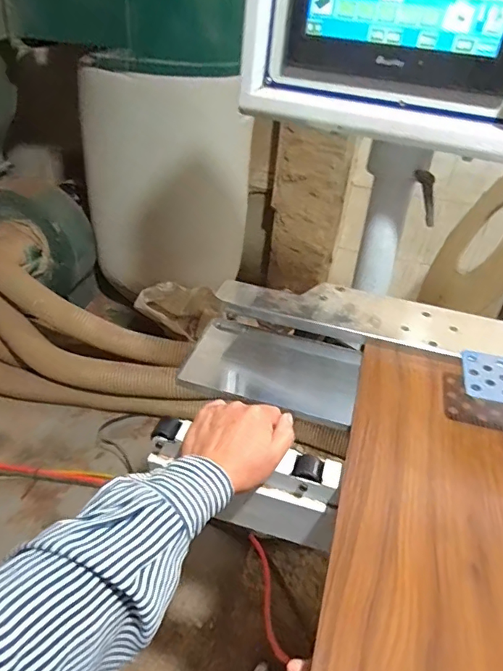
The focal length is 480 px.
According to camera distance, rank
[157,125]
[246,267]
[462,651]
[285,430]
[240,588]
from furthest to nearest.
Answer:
[246,267] > [157,125] > [240,588] > [285,430] > [462,651]

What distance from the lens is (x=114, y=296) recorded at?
6.842ft

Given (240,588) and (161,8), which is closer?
(240,588)

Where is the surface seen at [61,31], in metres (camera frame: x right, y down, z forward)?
(-0.578, -0.927, 1.478)

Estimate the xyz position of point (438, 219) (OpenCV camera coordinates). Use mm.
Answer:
(838, -520, 2166)

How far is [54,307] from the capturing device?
192.8cm

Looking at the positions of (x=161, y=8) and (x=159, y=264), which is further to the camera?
(x=159, y=264)

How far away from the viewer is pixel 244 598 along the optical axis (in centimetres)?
127.1

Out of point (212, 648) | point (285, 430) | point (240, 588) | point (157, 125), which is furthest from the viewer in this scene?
point (157, 125)

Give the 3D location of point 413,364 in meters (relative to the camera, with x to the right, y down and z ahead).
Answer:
(0.199, 0.036, 0.595)

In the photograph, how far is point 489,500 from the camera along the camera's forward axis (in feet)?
1.445

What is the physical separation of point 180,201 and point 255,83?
1.180m

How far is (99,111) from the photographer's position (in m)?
1.597

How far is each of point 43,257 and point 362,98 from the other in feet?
5.010

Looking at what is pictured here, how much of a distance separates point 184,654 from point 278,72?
1.254 m

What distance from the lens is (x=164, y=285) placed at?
1.780 metres

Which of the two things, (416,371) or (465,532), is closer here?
(465,532)

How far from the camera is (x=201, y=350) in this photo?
0.943m

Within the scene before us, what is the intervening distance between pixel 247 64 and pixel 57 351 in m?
1.421

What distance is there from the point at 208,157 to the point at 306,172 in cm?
41.5

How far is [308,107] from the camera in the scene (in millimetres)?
663

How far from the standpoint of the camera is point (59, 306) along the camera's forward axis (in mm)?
1915

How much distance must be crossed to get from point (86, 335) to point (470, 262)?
1363 millimetres
